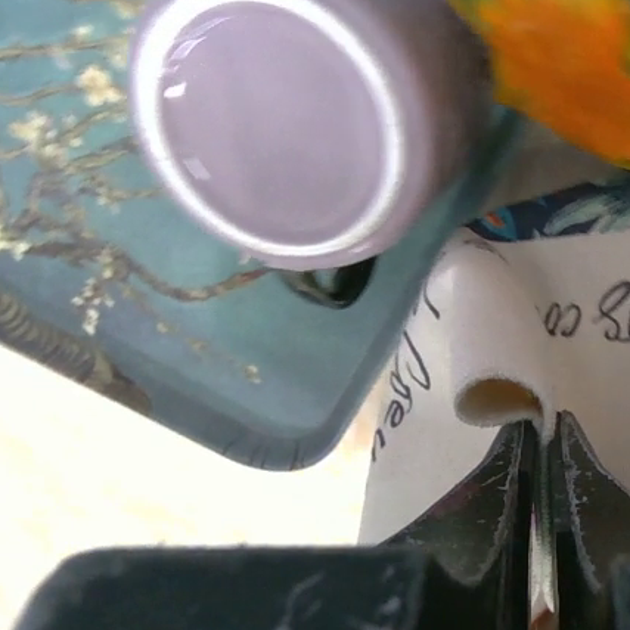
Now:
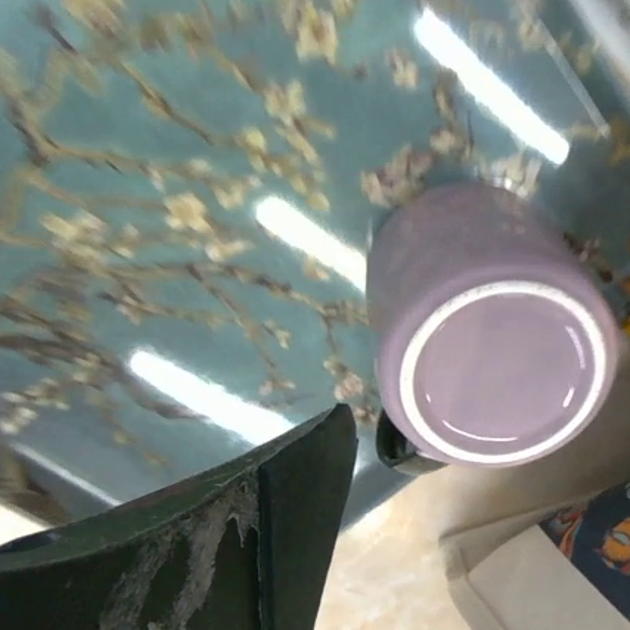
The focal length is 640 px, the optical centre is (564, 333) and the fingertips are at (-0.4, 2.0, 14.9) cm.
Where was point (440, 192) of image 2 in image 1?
out of view
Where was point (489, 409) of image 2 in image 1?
[283, 191]
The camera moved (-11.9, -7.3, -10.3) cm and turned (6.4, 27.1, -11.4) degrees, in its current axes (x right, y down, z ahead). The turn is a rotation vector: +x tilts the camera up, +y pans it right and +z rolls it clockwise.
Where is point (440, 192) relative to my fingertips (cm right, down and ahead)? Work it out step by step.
Same point in image 1: out of view, so can't triangulate
Depth by eye ≈ 26.0 cm
Right of the camera = (x - centre x) · depth / focal length = (440 - 564) · 26.0 / 640 = -5.0 cm
Down from the camera = (y - centre y) · depth / focal length = (192 - 333) · 26.0 / 640 = -5.7 cm
Offset = (right, down, depth) - fingertips = (-5.0, -5.7, 26.0) - (-0.4, 2.0, 14.9) = (-4.6, -7.7, 11.1) cm
Between the fingers? no
